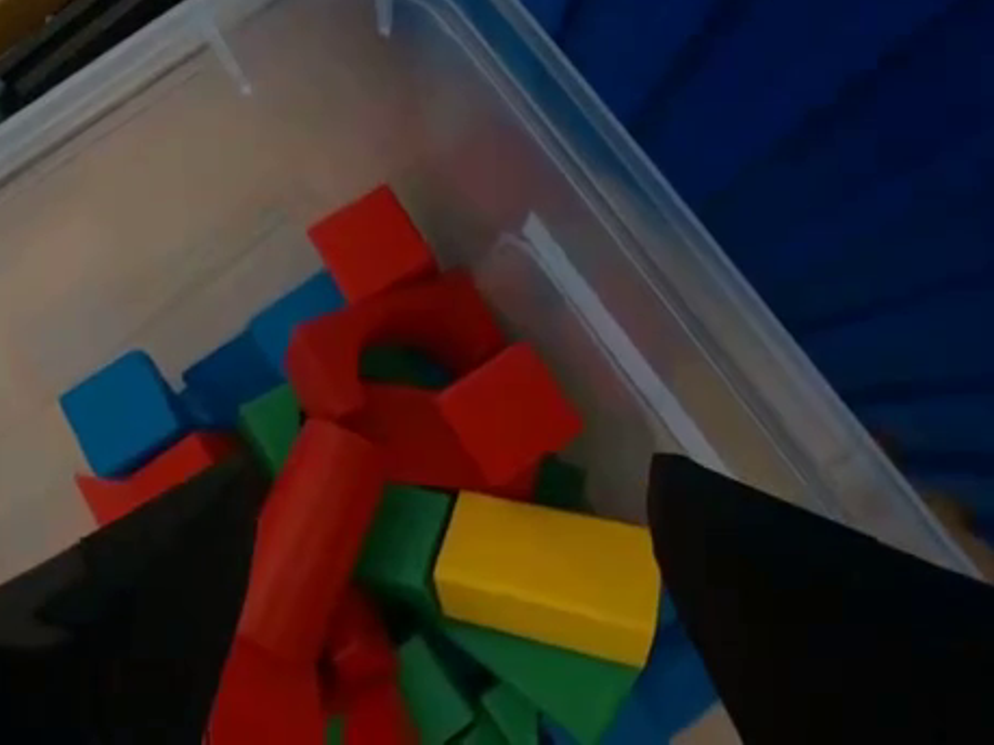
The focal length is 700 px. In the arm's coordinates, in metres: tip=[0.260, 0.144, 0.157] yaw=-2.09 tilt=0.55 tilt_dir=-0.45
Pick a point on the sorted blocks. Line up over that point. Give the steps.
Sorted blocks: pixel (393, 505)
Where the gripper would land: (448, 492)
Gap right in the image ≈ -0.016 m
Gap up in the image ≈ -0.004 m
Image right, in the arm's axes = (cos(yaw), sin(yaw)) = (cos(-2.09), sin(-2.09)) = (-0.496, -0.868)
Image up, in the arm's axes = (-sin(yaw), cos(yaw)) = (0.868, -0.496)
Move = gap right × image right + gap up × image up = -0.016 × (-0.496, -0.868) + (-0.004) × (0.868, -0.496) = (0.004, 0.016) m
Goal = tip + move = (0.260, 0.144) + (0.004, 0.016) = (0.264, 0.160) m
Distance to move = √(0.004² + 0.016²) = 0.016 m
Lined up already (within 0.02 m)? 0.016 < 0.02, so yes
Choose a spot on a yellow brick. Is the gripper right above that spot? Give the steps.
Yellow brick: pixel (551, 579)
Where the gripper would land: (448, 492)
Gap right in the image ≈ 0.027 m
Gap up in the image ≈ -0.024 m
Image right, in the arm's axes = (cos(yaw), sin(yaw)) = (cos(-2.09), sin(-2.09)) = (-0.496, -0.868)
Image up, in the arm's axes = (-sin(yaw), cos(yaw)) = (0.868, -0.496)
Move = gap right × image right + gap up × image up = 0.027 × (-0.496, -0.868) + (-0.024) × (0.868, -0.496) = (-0.034, -0.012) m
Goal = tip + move = (0.260, 0.144) + (-0.034, -0.012) = (0.226, 0.132) m
Distance to move = √((-0.034)² + (-0.012)²) = 0.036 m
Lined up (within 0.02 m)? 0.036 ≥ 0.02, so no
